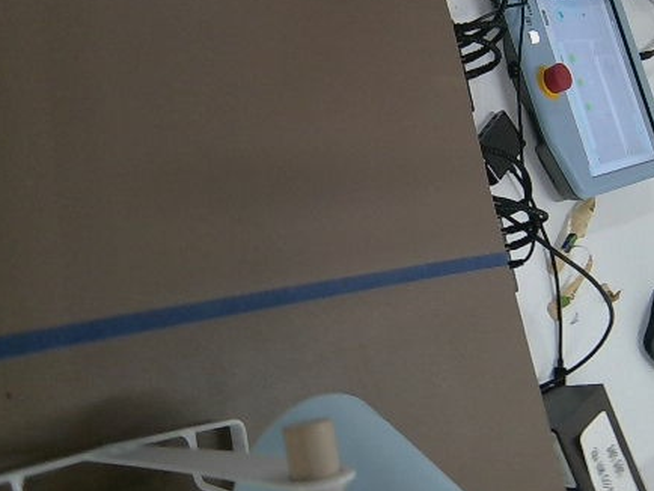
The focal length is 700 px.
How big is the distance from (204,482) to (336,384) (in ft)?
0.333

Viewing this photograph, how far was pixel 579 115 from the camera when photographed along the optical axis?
0.735 m

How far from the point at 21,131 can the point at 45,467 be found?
0.501 feet

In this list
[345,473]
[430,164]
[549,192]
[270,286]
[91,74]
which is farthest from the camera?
[549,192]

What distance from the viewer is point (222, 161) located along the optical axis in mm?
389

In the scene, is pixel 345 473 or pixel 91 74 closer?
pixel 345 473

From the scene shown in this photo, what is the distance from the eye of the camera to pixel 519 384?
1.602 ft

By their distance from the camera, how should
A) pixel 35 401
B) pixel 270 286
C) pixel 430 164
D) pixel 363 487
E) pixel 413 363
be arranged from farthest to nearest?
pixel 430 164, pixel 413 363, pixel 270 286, pixel 35 401, pixel 363 487

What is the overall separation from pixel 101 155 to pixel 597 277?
22.36 inches

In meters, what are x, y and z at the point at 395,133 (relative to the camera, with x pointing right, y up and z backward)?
(0.046, 0.076, -0.470)

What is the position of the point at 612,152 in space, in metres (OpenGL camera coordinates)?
(0.314, 0.102, -0.756)

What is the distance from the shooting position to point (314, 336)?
40.0cm

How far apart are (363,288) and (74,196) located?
0.579 feet

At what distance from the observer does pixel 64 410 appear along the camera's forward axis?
1.034 feet

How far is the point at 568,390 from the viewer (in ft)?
2.029

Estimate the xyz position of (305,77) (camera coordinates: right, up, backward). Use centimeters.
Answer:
(-1.4, 10.5, -43.4)

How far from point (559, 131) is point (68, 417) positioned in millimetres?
559

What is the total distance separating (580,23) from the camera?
0.775m

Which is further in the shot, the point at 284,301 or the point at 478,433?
the point at 478,433

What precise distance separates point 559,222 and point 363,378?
396 millimetres

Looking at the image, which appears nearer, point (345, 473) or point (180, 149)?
point (345, 473)

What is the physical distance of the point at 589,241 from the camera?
0.750m

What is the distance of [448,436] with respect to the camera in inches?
17.40
